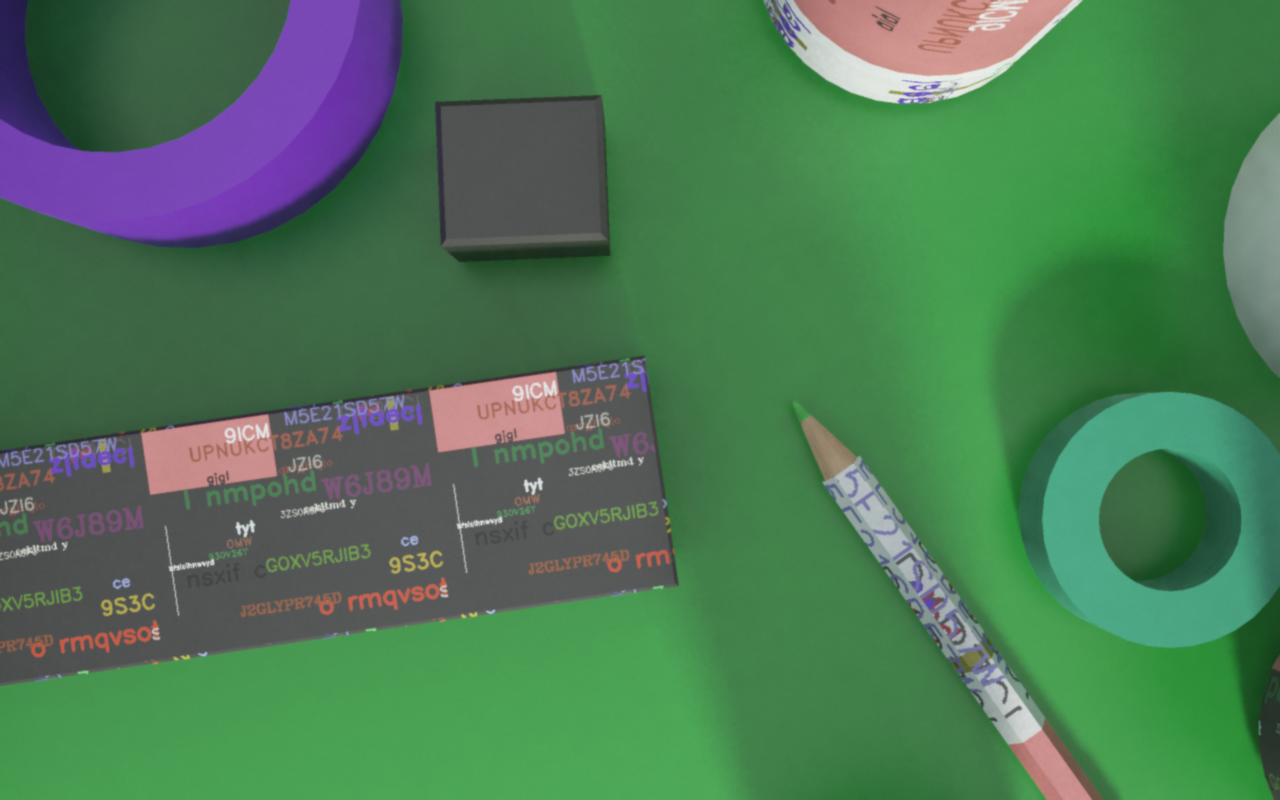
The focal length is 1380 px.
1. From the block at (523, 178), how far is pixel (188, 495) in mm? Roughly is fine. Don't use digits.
ninety-seven millimetres
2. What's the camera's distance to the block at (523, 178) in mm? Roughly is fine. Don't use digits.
two hundred ninety-four millimetres
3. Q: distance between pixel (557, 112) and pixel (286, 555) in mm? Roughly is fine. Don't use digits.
one hundred ten millimetres
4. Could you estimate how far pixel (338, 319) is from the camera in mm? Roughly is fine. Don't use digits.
three hundred twenty-seven millimetres
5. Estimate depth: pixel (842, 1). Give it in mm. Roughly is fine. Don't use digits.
two hundred seventy millimetres
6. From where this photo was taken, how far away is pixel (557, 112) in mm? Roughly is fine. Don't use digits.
two hundred ninety-four millimetres
